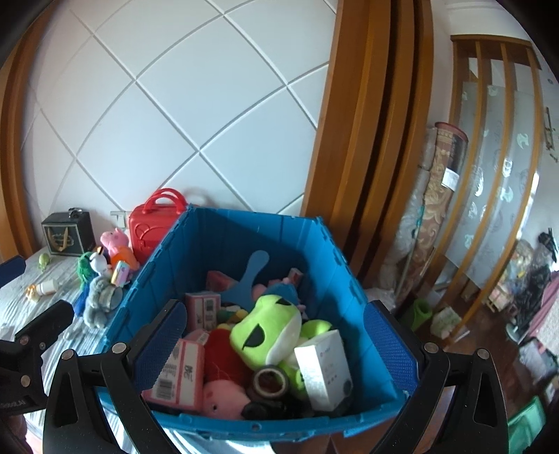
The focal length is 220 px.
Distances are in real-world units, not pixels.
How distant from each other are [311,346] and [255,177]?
713mm

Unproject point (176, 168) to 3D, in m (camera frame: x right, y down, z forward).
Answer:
(-0.386, -0.276, 0.747)

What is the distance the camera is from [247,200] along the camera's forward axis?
34.75 inches

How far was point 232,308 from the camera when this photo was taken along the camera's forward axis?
1.846 feet

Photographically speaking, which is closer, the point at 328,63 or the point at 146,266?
the point at 146,266

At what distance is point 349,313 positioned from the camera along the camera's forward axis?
373mm

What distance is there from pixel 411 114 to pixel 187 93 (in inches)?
35.91

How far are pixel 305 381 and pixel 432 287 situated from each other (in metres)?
1.42

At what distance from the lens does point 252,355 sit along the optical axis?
286mm

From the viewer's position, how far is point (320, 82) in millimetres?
683

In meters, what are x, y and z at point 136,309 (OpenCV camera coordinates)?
(-0.212, 0.108, 0.268)

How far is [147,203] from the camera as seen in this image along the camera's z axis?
0.66 m

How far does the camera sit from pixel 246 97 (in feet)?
2.21

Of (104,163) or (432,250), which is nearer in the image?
(104,163)

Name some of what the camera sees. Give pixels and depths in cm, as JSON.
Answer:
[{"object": "white box", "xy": [322, 370], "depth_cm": 24.6}, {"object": "tape roll", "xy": [270, 380], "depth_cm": 26.8}, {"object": "green frog plush", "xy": [269, 328], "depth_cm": 30.0}]

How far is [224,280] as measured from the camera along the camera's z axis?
2.059 feet

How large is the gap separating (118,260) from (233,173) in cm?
54.9

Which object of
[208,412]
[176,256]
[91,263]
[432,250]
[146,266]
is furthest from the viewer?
[432,250]
